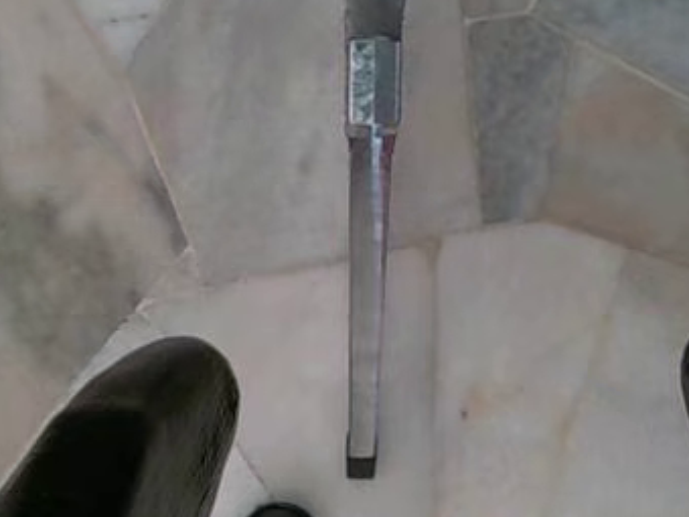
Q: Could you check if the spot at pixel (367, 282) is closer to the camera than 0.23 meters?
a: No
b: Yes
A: a
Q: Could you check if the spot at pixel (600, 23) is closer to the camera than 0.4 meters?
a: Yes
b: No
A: b
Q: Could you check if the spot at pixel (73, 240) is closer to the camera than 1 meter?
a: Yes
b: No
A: a
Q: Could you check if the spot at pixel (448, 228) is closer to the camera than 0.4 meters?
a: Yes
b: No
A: b
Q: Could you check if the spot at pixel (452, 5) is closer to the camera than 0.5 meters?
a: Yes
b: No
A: b
